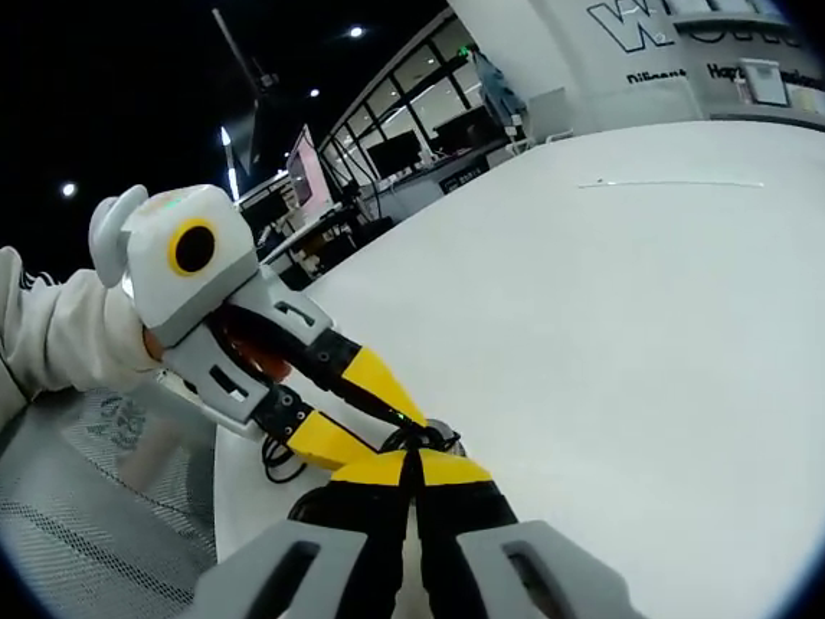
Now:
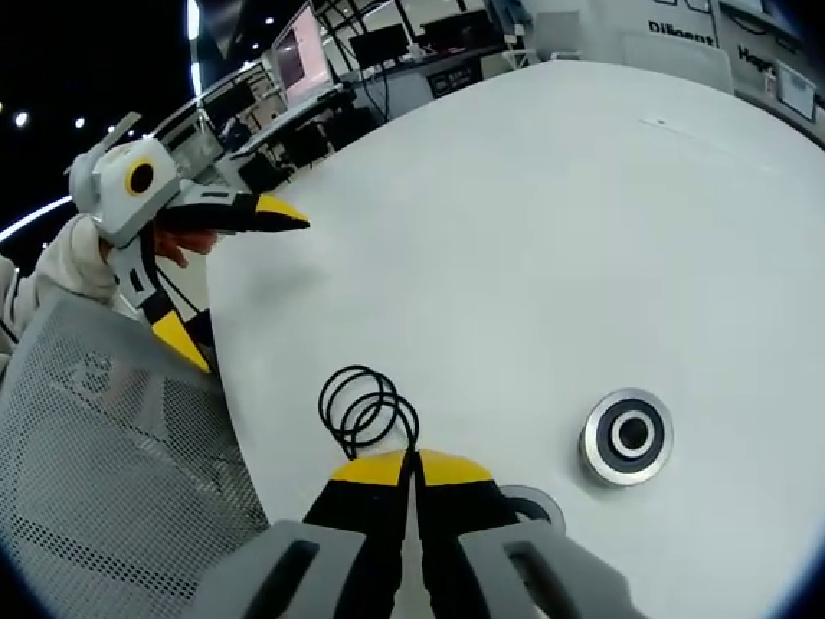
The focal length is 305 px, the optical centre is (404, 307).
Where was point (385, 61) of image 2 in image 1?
[404, 168]
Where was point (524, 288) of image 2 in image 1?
[405, 360]
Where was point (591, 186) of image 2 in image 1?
[497, 267]
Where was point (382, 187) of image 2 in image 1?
[352, 295]
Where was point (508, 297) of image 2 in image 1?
[392, 368]
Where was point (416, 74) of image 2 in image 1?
[429, 180]
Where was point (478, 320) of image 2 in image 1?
hidden
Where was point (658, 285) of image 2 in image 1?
[520, 339]
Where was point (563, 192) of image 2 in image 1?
[471, 278]
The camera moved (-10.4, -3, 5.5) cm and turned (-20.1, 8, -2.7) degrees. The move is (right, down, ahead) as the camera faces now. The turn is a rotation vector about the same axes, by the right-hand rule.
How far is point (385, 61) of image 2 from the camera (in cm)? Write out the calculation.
Same point in image 1: (404, 168)
Lens distortion: too large to triangulate
Depth by eye ~ 195.0 cm
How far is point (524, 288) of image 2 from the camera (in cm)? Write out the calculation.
Same point in image 1: (405, 360)
Lens distortion: small
Without the rotation = (405, 360) rotated by (20.1, -8, 2.7) degrees = (362, 251)
Shift in x = 362 - 524 = -162 px
Pixels from centre = 362 - 404 = -42 px
Depth = (focal length * move right - pixels from centre * move ahead) / shift = (305 * (-10.4) - (-42) * 5.5) / (-162) = (-3172 - (-231)) / (-162) = -2941 / (-162) = 18.2 cm
